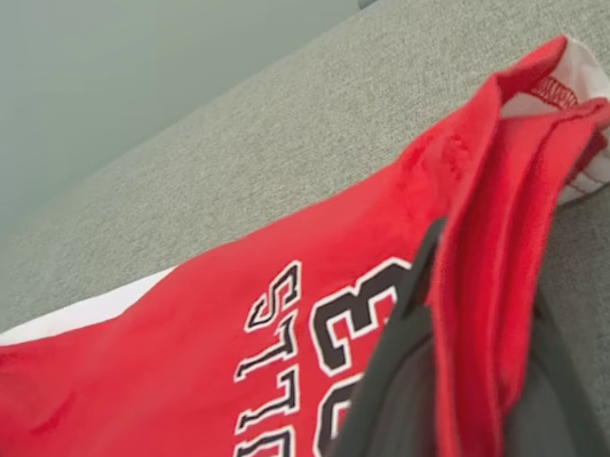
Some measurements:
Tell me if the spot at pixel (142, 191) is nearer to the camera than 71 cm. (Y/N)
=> Y
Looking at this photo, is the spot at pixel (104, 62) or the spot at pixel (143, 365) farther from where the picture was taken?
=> the spot at pixel (104, 62)
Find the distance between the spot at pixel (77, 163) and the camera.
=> 76.7 cm
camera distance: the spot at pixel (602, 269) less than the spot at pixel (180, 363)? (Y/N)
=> Y
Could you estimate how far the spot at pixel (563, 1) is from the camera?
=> 18.0 cm
